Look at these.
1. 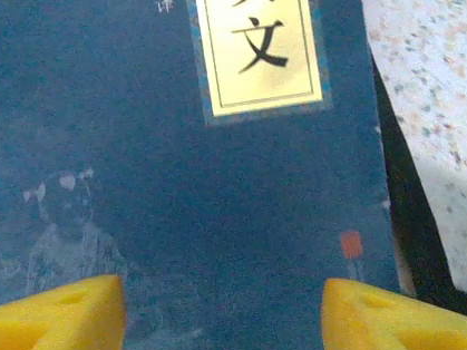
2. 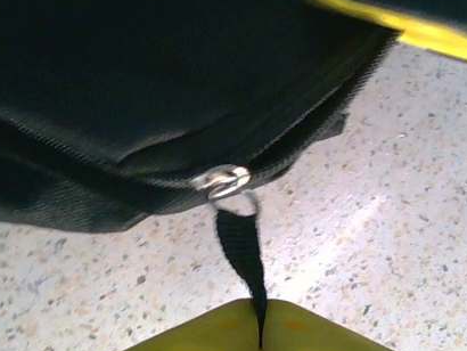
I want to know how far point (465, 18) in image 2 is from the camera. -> About 8 cm.
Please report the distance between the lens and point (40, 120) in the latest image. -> About 11 cm.
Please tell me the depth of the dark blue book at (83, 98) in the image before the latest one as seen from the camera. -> About 11 cm.
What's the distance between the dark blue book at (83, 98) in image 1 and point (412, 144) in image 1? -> About 10 cm.
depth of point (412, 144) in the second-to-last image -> About 14 cm.
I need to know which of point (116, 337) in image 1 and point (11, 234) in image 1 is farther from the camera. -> Point (11, 234) in image 1.
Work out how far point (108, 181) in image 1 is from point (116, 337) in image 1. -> About 4 cm.
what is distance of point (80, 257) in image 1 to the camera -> About 11 cm.
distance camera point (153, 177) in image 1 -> About 12 cm.
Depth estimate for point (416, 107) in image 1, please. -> About 14 cm.
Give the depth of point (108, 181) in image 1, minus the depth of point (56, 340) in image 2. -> -7 cm.
